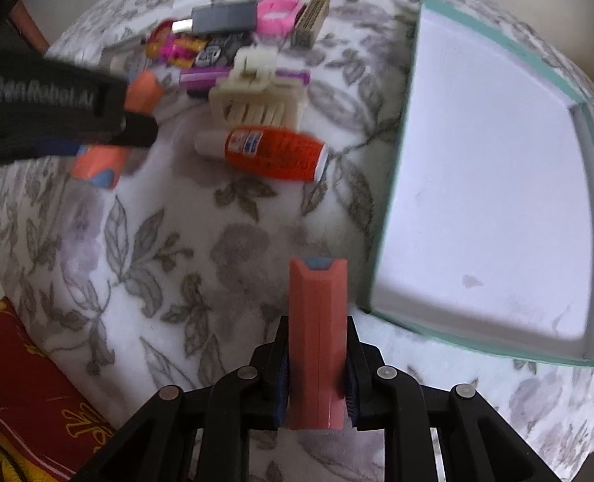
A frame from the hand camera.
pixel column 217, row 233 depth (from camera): 13.8cm
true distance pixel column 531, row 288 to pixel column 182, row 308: 21.7cm
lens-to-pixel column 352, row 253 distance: 13.1cm
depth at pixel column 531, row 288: 11.7cm
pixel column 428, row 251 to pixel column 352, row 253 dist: 4.2cm
